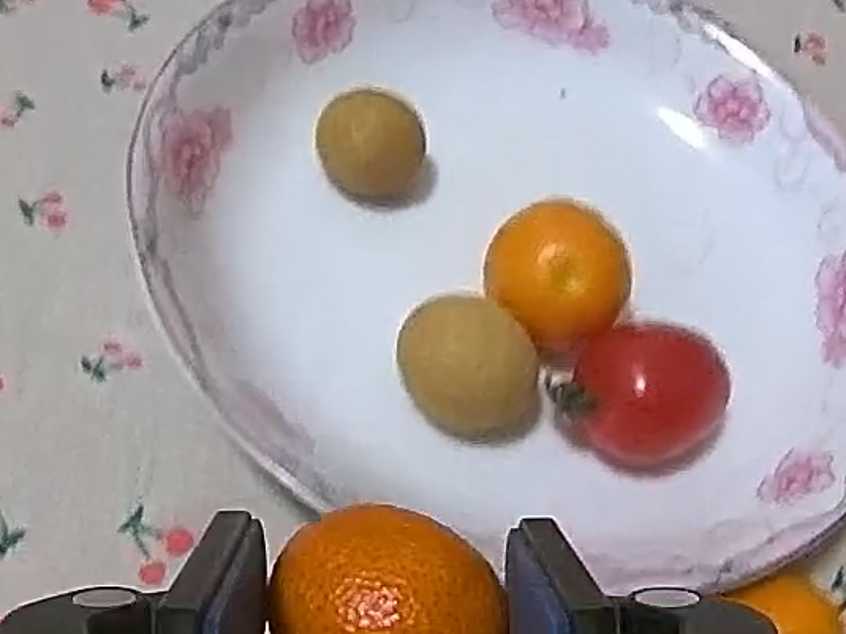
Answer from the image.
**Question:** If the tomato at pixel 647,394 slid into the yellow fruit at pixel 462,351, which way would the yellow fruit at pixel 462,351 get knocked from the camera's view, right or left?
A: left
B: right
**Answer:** A

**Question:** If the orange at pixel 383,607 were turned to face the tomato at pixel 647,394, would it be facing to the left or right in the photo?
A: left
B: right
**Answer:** B

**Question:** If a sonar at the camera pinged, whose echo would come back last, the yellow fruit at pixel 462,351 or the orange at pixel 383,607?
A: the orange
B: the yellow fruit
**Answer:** B

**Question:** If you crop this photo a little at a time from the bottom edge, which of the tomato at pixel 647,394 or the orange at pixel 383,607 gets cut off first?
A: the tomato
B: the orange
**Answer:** B

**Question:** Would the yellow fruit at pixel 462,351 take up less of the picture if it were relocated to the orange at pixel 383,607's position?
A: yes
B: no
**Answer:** B

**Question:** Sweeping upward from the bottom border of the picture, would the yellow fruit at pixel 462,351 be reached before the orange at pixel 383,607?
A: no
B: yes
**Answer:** A

